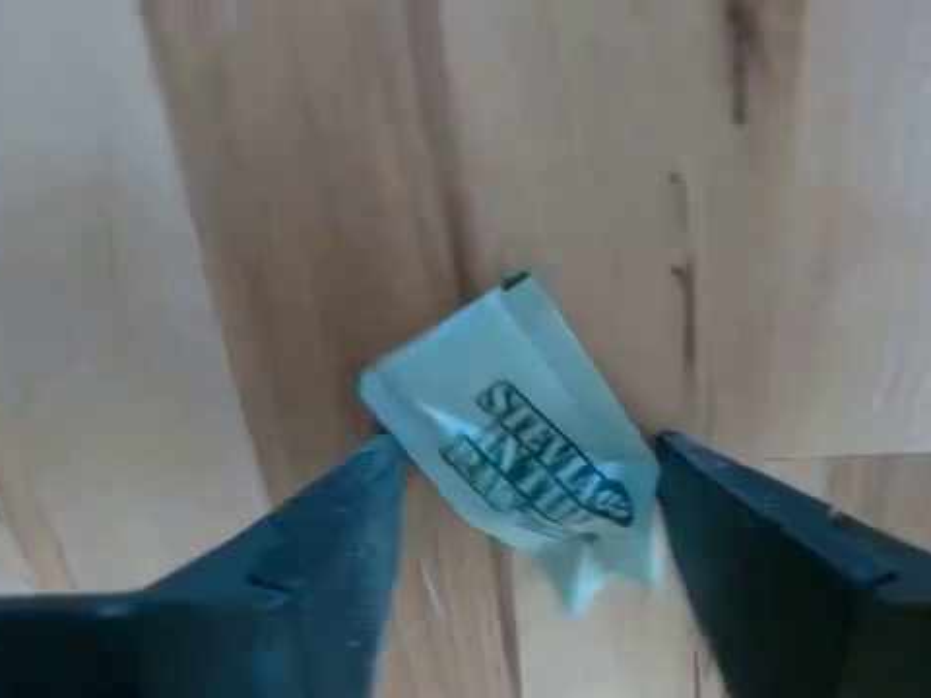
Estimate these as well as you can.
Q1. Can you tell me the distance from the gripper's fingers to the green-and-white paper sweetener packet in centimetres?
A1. Around 2.1 cm, I'd say.

